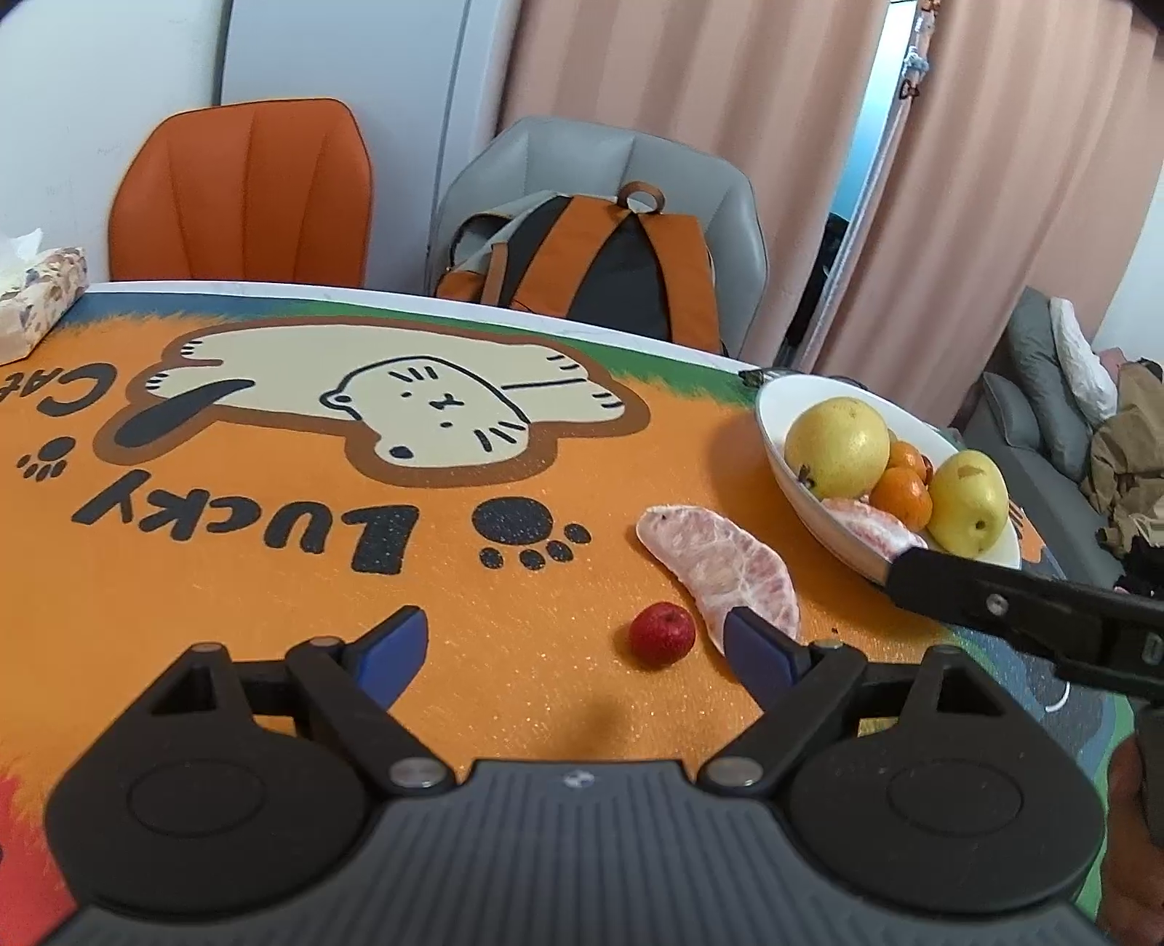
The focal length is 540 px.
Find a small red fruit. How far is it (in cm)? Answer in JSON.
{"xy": [660, 634], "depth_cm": 19.7}
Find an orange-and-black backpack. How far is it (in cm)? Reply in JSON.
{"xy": [583, 270], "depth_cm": 62.3}
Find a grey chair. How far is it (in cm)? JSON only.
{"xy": [604, 175], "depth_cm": 71.3}
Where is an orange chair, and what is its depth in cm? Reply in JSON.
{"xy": [241, 193], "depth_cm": 69.4}
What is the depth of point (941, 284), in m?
1.35
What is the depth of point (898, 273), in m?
1.34
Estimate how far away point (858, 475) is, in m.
0.26
